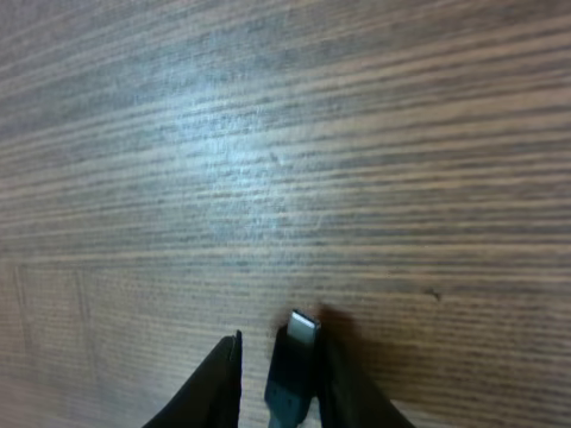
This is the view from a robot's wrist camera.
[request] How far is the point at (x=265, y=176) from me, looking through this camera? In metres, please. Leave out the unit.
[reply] 0.098
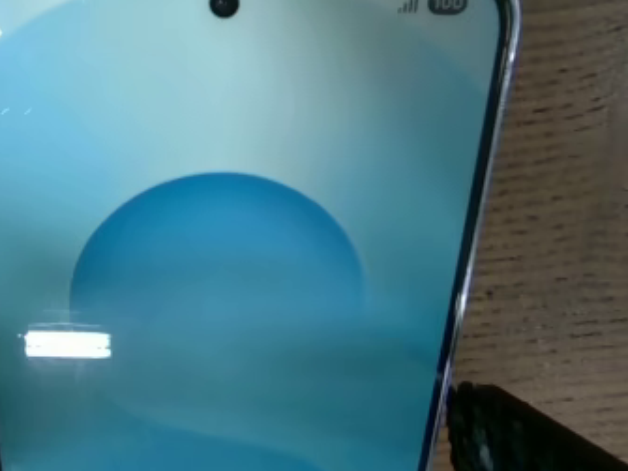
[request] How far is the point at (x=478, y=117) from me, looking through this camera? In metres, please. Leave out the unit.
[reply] 0.081
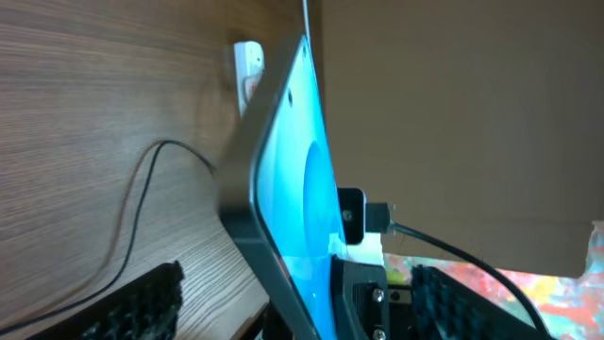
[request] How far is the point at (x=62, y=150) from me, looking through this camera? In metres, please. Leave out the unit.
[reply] 0.280
